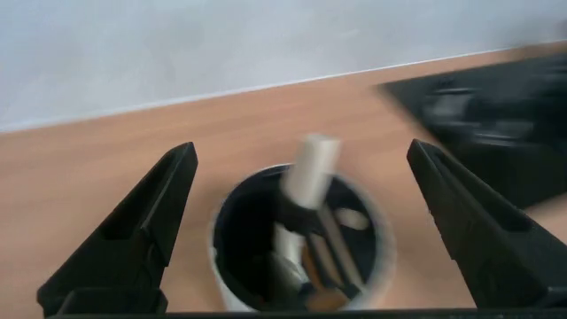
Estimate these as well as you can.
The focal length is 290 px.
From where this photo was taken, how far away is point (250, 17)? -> 60.4 centimeters
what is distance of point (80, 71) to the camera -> 57.7 centimeters
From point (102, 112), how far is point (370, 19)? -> 62.9 centimeters
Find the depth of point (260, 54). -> 65.8 centimeters
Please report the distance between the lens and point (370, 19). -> 61.6 centimeters
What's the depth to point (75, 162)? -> 54.1 centimeters
